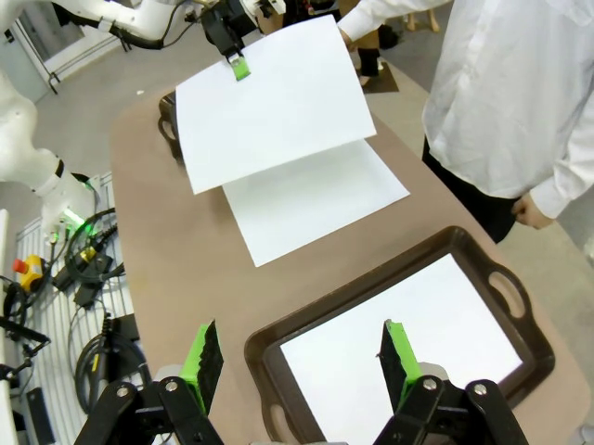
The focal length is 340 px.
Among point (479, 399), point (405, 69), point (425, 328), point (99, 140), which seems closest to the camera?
point (479, 399)

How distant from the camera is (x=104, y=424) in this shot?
0.074m

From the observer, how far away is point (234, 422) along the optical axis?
422mm

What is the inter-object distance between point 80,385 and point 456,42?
42.46 inches

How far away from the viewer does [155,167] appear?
70.7cm

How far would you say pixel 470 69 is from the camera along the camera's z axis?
514mm

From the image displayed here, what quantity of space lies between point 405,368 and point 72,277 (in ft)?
2.861

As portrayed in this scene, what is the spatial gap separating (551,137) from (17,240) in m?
1.500

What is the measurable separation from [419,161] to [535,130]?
236 mm

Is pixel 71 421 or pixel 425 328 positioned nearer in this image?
pixel 425 328

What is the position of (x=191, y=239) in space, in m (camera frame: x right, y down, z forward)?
(-0.196, 0.012, 0.590)

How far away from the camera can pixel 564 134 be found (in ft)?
1.424

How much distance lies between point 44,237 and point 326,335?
0.939 meters

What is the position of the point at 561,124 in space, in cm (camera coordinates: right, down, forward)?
(45.0, -18.6, 42.5)

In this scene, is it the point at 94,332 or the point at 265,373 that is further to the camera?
the point at 94,332

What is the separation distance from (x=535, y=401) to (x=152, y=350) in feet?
1.982

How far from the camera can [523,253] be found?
1.348 metres

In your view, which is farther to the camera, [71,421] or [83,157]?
[83,157]

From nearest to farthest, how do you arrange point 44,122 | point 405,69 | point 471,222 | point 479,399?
point 479,399 < point 471,222 < point 405,69 < point 44,122

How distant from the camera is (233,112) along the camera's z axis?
494 mm

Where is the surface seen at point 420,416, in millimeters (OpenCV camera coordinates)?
(33, 50, 78)

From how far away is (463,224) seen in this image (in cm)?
52.1

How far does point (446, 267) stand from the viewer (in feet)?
1.586
